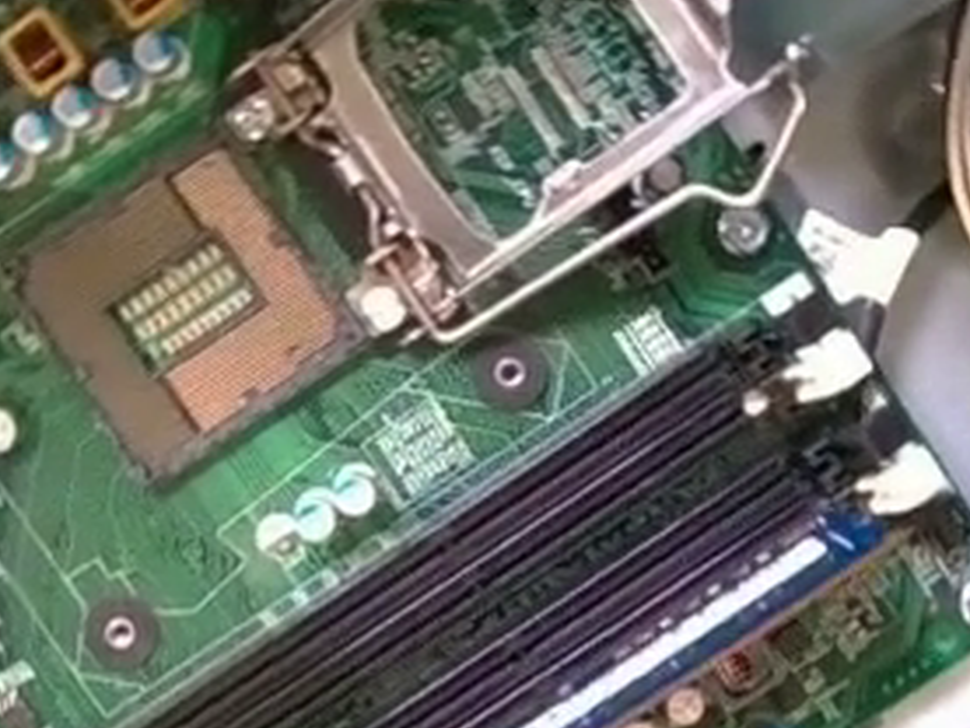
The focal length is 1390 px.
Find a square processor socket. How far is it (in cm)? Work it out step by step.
Position in the image: (187, 309)
Edge pixels: (117, 208), (258, 417)
Size in pixels = sqrt((258 - 117)^2 + (417 - 208)^2) = 252 px
True size: about 3.9 cm
Distance from the camera = focal length * true size / size in pixels = 1390 * 3.9 / 252 = 21.5 cm
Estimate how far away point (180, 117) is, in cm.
21.8
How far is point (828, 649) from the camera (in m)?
0.225
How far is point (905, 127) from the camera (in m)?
0.230
